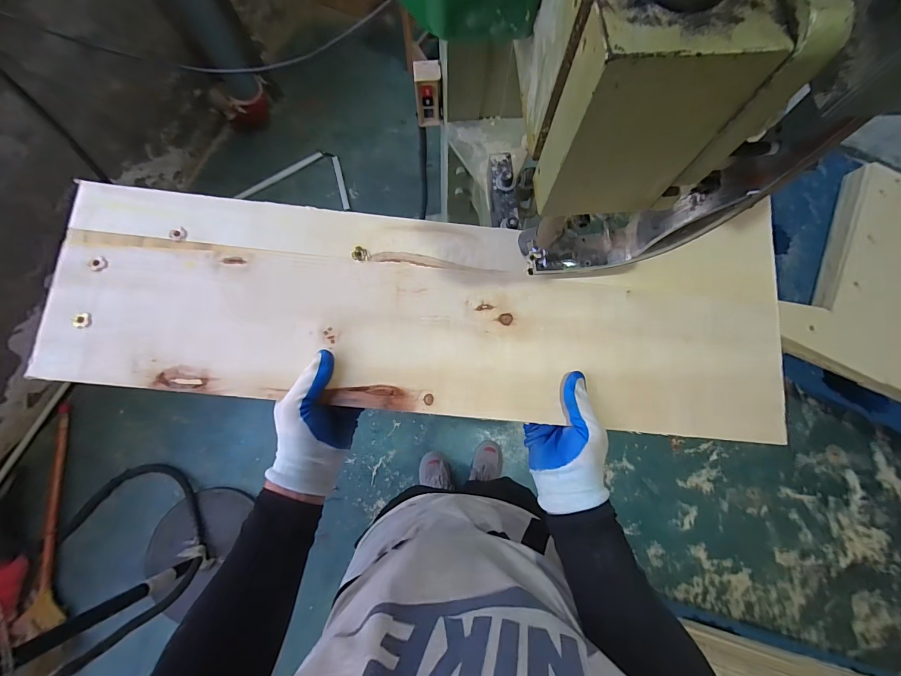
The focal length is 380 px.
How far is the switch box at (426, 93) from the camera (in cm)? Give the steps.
Opposite edges: (426, 59), (431, 126)
Real size: about 13.2 cm
Apparent size = sqrt((431 - 426)^2 + (126 - 59)^2) = 67 px
Distance = focal length * real size / apparent size = 380 * 13.2 / 67 = 74.9 cm
